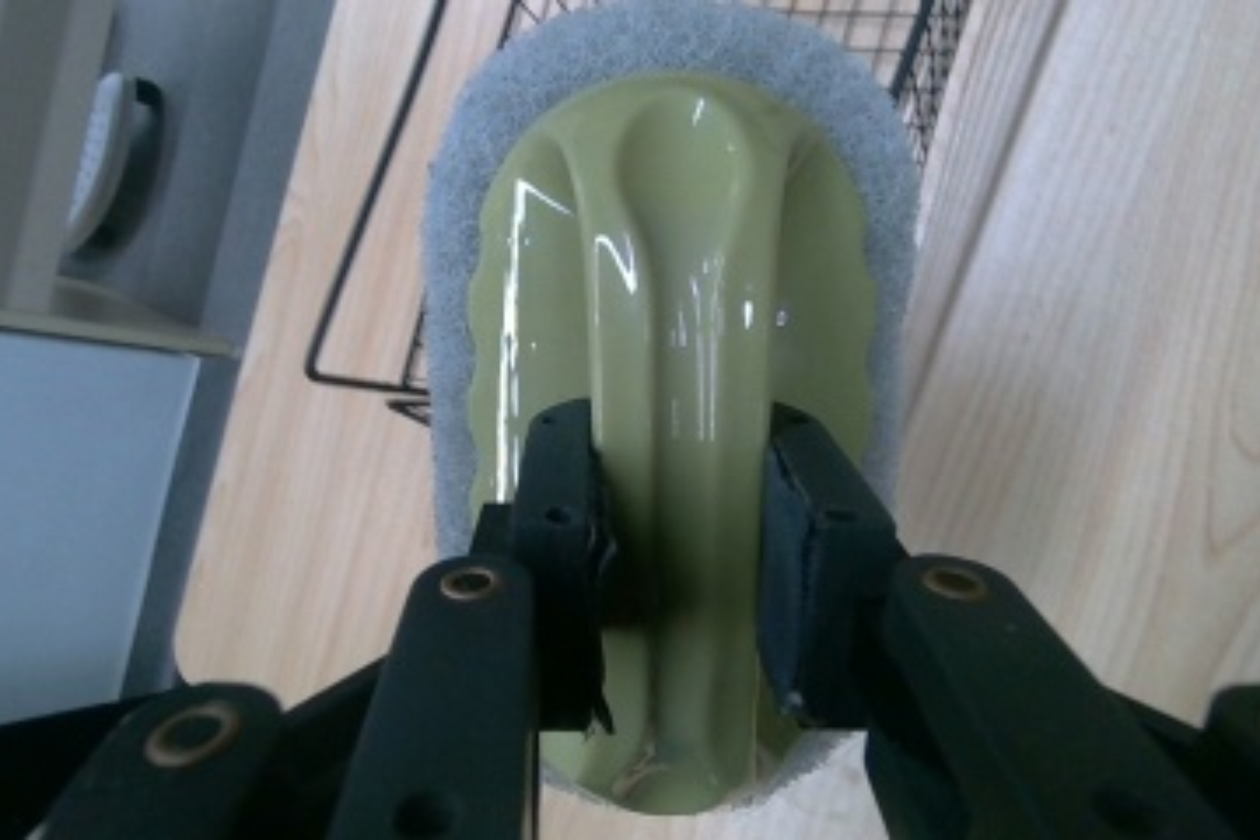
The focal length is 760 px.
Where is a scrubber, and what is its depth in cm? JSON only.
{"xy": [670, 201], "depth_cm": 8.8}
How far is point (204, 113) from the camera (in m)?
1.628
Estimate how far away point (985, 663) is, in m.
0.061
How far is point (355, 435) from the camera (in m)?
0.420
